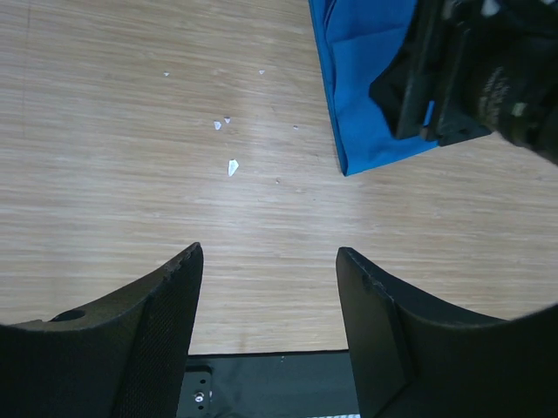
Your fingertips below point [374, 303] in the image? no
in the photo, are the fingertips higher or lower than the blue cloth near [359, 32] lower
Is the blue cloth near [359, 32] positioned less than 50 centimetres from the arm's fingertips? yes
